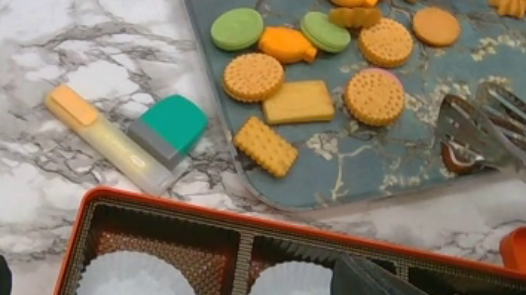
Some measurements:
Question: Straight-line distance, gripper fingertips to the round orange cookie near (387, 42)?
A. 16.4 inches
B. 9.4 inches
Answer: A. 16.4 inches

